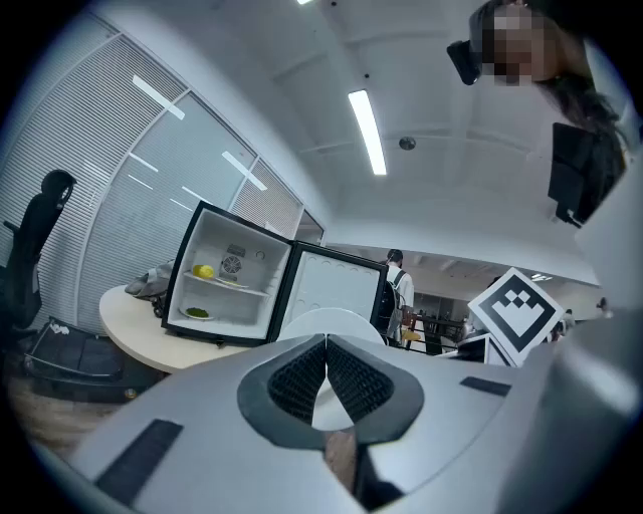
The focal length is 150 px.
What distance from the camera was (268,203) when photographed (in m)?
1.912

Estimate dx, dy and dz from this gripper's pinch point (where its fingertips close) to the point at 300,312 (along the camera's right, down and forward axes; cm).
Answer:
(-9.4, 16.2, 46.2)

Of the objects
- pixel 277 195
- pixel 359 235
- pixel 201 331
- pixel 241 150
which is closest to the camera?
pixel 201 331

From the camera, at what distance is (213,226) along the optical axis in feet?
1.798

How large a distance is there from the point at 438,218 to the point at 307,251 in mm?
2702

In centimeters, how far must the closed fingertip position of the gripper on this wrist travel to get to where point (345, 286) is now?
49.8

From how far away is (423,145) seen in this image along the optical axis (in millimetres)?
1677

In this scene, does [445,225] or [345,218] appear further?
[345,218]

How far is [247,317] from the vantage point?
2.225 feet

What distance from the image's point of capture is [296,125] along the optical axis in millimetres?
1983

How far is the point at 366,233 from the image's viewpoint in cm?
283.9

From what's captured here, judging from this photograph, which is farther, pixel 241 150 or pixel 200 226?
pixel 241 150

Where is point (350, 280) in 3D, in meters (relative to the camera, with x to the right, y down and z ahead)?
(0.110, 0.092, 0.603)

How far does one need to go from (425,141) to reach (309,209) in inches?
85.06

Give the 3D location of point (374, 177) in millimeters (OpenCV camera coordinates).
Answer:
(995, -1570, 2654)

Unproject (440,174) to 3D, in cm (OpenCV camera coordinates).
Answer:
(199.8, -142.8, 200.0)

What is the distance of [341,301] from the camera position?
1.919 ft

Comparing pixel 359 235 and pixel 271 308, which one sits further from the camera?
pixel 359 235

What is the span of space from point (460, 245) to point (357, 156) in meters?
2.293

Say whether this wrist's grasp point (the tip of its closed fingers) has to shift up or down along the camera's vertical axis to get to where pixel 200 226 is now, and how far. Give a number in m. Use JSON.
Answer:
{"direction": "up", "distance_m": 0.171}

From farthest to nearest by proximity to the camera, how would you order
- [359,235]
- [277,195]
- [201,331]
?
1. [359,235]
2. [277,195]
3. [201,331]

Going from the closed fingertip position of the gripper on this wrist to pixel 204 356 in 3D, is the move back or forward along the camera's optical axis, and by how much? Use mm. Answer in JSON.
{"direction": "forward", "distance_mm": 239}

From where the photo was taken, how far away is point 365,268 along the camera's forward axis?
24.15 inches

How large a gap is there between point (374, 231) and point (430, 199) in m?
1.229

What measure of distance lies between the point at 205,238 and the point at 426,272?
15.476 feet

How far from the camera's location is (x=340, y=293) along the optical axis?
591 mm

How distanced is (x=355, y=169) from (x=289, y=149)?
4.131 ft
